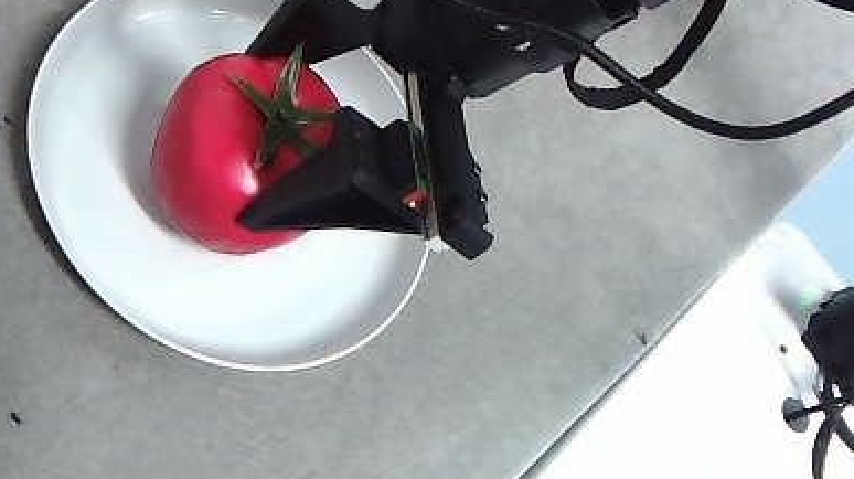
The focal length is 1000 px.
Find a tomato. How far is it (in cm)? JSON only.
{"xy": [241, 122], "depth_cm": 37.9}
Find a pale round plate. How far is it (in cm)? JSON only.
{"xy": [305, 301], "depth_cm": 44.1}
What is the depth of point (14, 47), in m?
0.423
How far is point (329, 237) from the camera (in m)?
0.457
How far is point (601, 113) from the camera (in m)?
0.565
